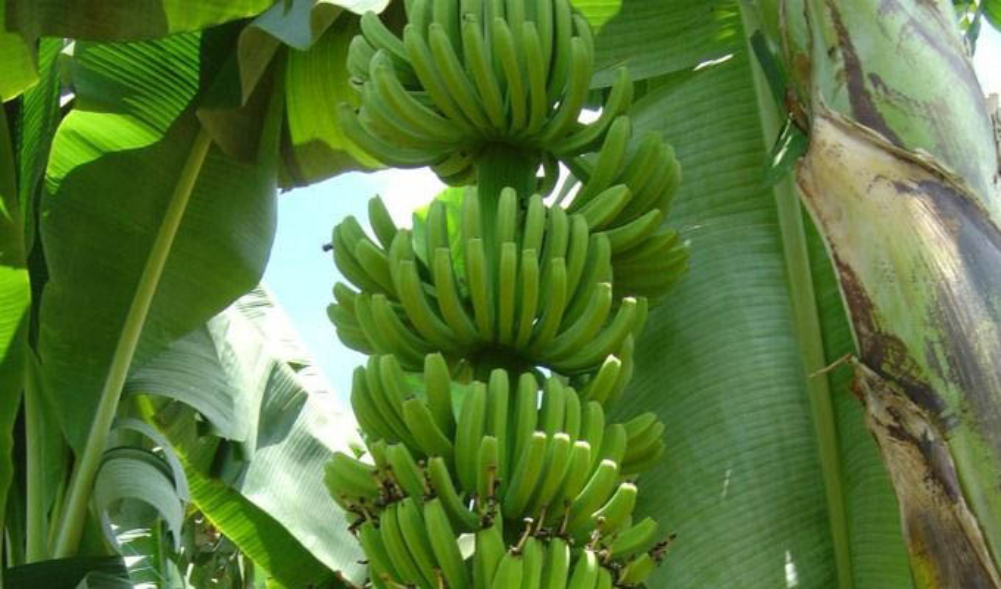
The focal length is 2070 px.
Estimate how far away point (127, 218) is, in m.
3.416
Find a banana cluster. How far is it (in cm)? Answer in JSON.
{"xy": [505, 281], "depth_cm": 220.1}
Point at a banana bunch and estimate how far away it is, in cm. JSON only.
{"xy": [501, 441], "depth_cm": 214.7}
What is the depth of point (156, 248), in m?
3.403
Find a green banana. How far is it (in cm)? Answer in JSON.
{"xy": [511, 71], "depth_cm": 233.3}
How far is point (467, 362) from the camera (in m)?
2.331
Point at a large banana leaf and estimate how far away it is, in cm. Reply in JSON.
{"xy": [130, 209], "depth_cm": 341.8}
